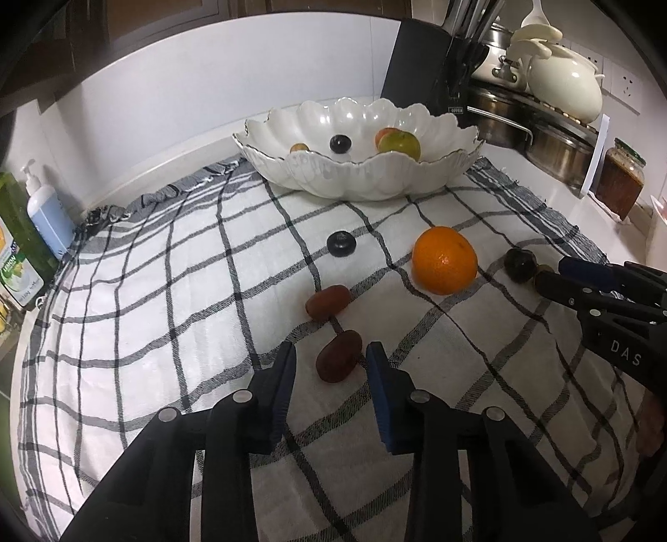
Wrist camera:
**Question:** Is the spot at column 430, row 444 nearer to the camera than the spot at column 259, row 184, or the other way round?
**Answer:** Of the spot at column 259, row 184 and the spot at column 430, row 444, the shallower in depth is the spot at column 430, row 444.

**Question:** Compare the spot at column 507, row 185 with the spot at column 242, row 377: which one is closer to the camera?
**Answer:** Between the spot at column 507, row 185 and the spot at column 242, row 377, the lens is nearest to the spot at column 242, row 377.

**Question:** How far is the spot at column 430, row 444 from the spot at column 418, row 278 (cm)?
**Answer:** Straight-line distance, the spot at column 430, row 444 to the spot at column 418, row 278: 12.0 cm.

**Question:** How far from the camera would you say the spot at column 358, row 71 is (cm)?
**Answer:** The range from the camera to the spot at column 358, row 71 is 36.5 cm.

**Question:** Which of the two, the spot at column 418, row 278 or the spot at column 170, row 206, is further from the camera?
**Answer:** Between the spot at column 170, row 206 and the spot at column 418, row 278, the one that lies farther from the camera is the spot at column 170, row 206.

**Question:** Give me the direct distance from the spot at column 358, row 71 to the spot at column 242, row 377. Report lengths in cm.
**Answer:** The vector from the spot at column 358, row 71 to the spot at column 242, row 377 has a length of 52.4 cm.

